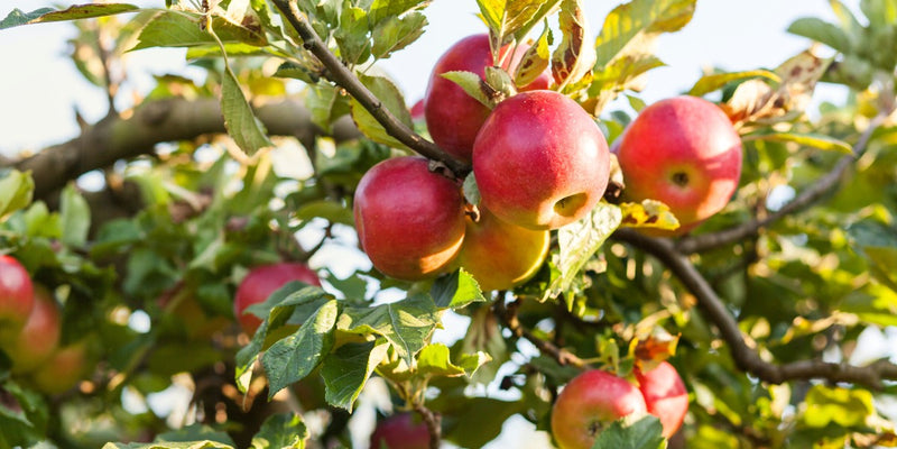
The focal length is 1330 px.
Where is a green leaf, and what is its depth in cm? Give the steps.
Pixel: (805, 140)
Endpoints: (742, 137), (852, 148)
Size in pixels = sqrt((852 - 742)^2 + (148 - 137)^2) = 111 px
Actual size: about 6.5 cm
Distance = focal length * actual size / size in pixels = 1330 * 6.5 / 111 = 77.9 cm
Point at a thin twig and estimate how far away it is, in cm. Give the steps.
Pixel: (788, 208)
Endpoints: (683, 253), (885, 118)
Size in pixels = sqrt((885 - 683)^2 + (253 - 118)^2) = 243 px
Actual size: about 17.3 cm
Distance = focal length * actual size / size in pixels = 1330 * 17.3 / 243 = 94.7 cm
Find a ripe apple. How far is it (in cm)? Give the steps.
Pixel: (541, 161)
Endpoints: (512, 97), (566, 223)
Size in pixels = sqrt((566 - 512)^2 + (223 - 97)^2) = 137 px
Actual size: about 6.6 cm
Distance = focal length * actual size / size in pixels = 1330 * 6.6 / 137 = 64.1 cm
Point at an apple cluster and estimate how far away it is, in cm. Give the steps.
Pixel: (508, 176)
Endpoints: (376, 266), (578, 104)
Size in pixels = sqrt((578 - 376)^2 + (266 - 104)^2) = 259 px
Actual size: about 13.2 cm
Distance = focal length * actual size / size in pixels = 1330 * 13.2 / 259 = 67.8 cm
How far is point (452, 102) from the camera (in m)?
0.689
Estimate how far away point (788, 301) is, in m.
1.035
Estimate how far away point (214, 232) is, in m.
0.979
